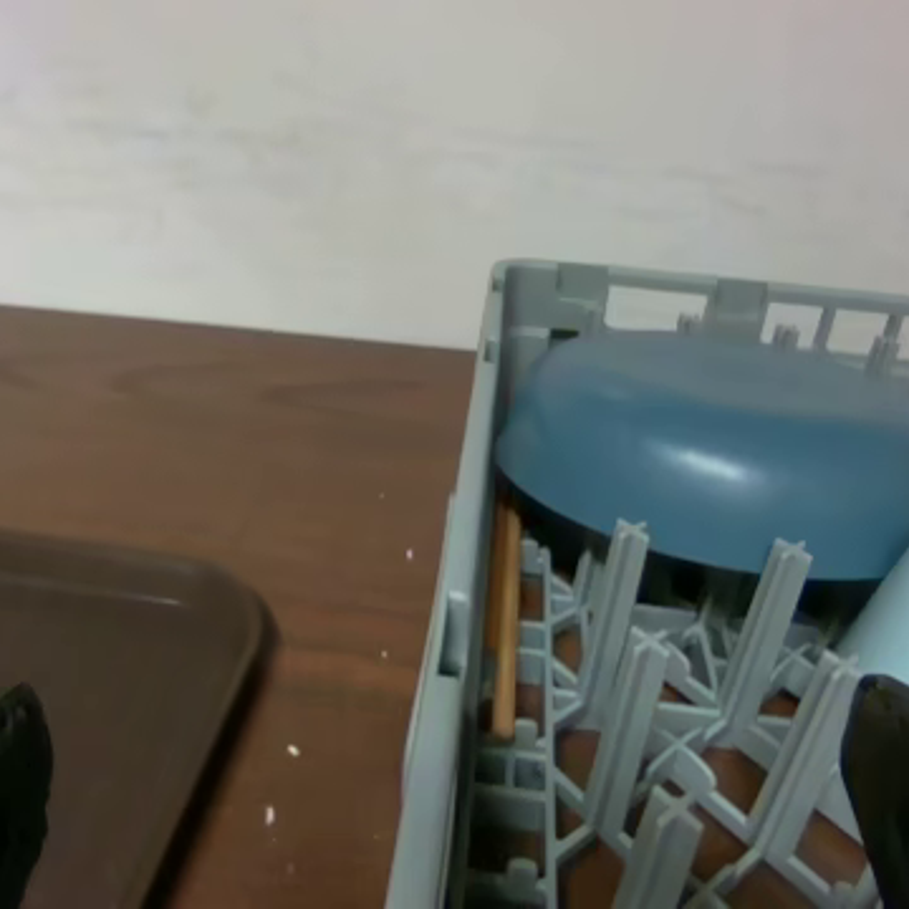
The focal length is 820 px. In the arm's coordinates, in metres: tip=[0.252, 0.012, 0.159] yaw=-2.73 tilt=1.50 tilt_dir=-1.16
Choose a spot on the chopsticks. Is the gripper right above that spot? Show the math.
Chopsticks: at (503, 619)
Spot straight below the gripper: below the picture
Gap right in the picture ≈ 0.034 m
Gap up in the picture ≈ 0.189 m
Picture right, in the arm's axes = (cos(yaw), sin(yaw)) = (cos(-2.73), sin(-2.73)) = (-0.916, -0.400)
Picture up, in the arm's axes = (-sin(yaw), cos(yaw)) = (0.400, -0.916)
Move = gap right × picture right + gap up × picture up = 0.034 × (-0.916, -0.400) + 0.189 × (0.400, -0.916) = (0.044, -0.187) m
New position = tip + move = (0.252, 0.012) + (0.044, -0.187) = (0.296, -0.175) m
Length of the move = √(0.044² + (-0.187)²) = 0.192 m
Lined up (within 0.02 m)? 0.192 ≥ 0.02, so no
